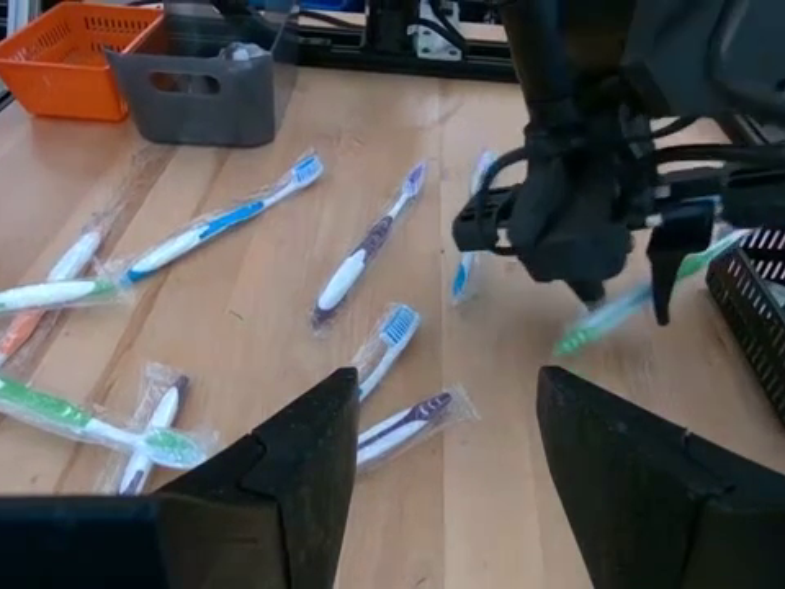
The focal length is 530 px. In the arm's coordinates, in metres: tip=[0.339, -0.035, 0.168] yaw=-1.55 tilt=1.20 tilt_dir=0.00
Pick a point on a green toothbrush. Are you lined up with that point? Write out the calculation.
Green toothbrush: pixel (630, 308)
Spot straight below the gripper: below the image
Error right in the image ≈ 0.147 m
Error up in the image ≈ 0.178 m
Image right, in the arm's axes = (cos(yaw), sin(yaw)) = (cos(-1.55), sin(-1.55)) = (0.021, -1.000)
Image up, in the arm's axes = (-sin(yaw), cos(yaw)) = (1.000, 0.021)
Move = error right × image right + error up × image up = 0.147 × (0.021, -1.000) + 0.178 × (1.000, 0.021) = (0.181, -0.143) m
Target = tip + move = (0.339, -0.035) + (0.181, -0.143) = (0.520, -0.178) m
Distance to move = √(0.181² + (-0.143)²) = 0.231 m
Lined up (within 0.02 m)? 0.231 ≥ 0.02, so no
